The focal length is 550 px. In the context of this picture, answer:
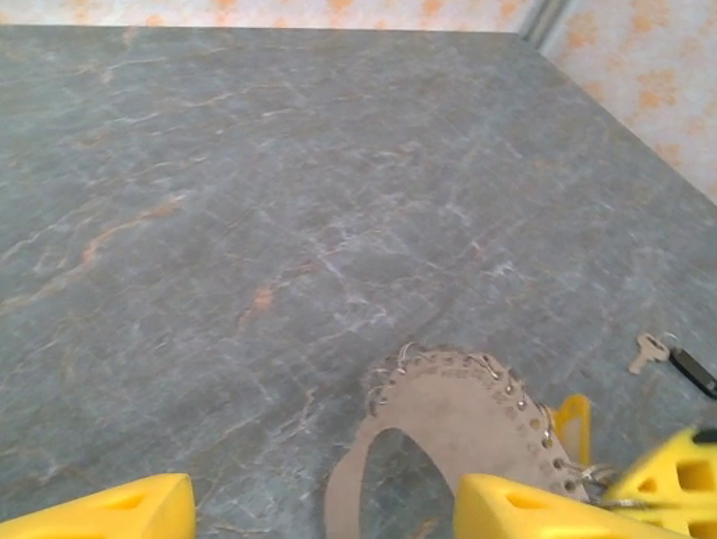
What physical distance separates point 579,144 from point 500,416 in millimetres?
494

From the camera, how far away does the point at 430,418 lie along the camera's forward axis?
0.267 meters

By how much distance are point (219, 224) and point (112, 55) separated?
222mm

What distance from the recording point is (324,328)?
0.358 m

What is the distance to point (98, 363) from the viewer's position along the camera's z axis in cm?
29.1

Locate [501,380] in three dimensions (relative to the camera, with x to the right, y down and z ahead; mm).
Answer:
(64, 50, 249)

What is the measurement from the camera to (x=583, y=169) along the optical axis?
612mm

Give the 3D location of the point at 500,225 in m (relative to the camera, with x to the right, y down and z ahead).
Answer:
(0.124, -0.038, 0.497)

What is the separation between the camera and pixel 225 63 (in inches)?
20.91

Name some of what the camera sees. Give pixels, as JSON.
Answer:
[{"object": "keyring", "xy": [470, 409]}]

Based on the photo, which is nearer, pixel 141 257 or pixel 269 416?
pixel 269 416

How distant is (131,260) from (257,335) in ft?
0.314

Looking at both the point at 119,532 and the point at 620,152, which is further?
the point at 620,152

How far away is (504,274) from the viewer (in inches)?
17.85

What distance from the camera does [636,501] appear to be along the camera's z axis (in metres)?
0.188

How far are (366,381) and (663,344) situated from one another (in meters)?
0.269

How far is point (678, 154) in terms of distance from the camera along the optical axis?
2.405 ft

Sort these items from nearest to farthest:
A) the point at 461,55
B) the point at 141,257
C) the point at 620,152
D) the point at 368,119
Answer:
the point at 141,257, the point at 368,119, the point at 620,152, the point at 461,55
